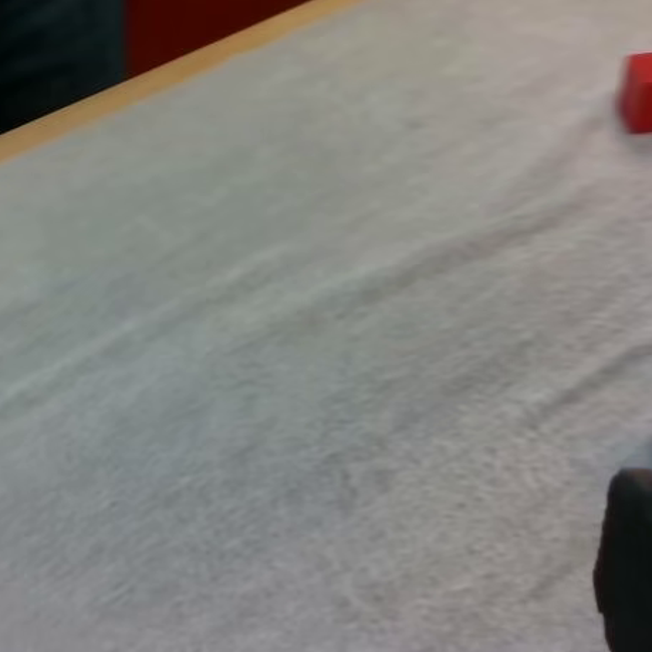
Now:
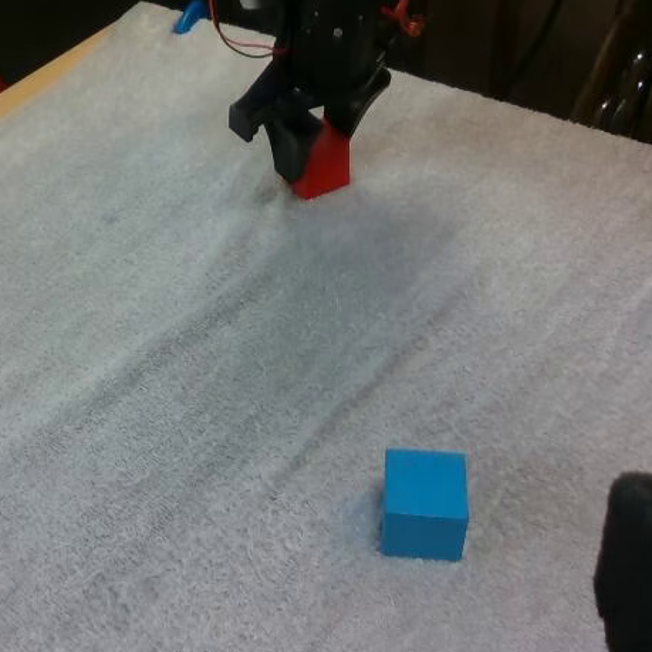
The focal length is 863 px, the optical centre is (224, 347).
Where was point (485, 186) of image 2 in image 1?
out of view
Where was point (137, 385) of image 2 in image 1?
[407, 287]
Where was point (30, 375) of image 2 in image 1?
[302, 258]
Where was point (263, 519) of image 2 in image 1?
[517, 444]
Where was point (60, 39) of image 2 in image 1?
out of view
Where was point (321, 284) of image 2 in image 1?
[638, 223]
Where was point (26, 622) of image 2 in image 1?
[254, 480]
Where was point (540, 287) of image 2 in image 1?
out of view
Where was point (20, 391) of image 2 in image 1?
[290, 271]
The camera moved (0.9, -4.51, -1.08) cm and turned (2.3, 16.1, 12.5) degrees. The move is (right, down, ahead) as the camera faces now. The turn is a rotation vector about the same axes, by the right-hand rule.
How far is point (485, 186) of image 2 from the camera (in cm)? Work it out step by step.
Match in image 1: out of view, so can't triangulate
Estimated depth ≈ 63.8 cm
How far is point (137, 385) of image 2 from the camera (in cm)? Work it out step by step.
Match in image 1: (407, 287)
Lens distortion: small
With the camera's turn undone = (407, 287) rotated by (-2.3, -16.1, -12.5) degrees = (150, 311)
Parallax in y = 311 - 385 = -74 px
Pixels from centre = 311 - 347 = -36 px
Depth = (focal length · move down - pixels from centre · move ahead) / parallax = (863 · (-4.51) - (-36) · (-1.08)) / (-74) = (-3892.13 - 38.88) / (-74) = -3931.01 / (-74) = 53.1 cm
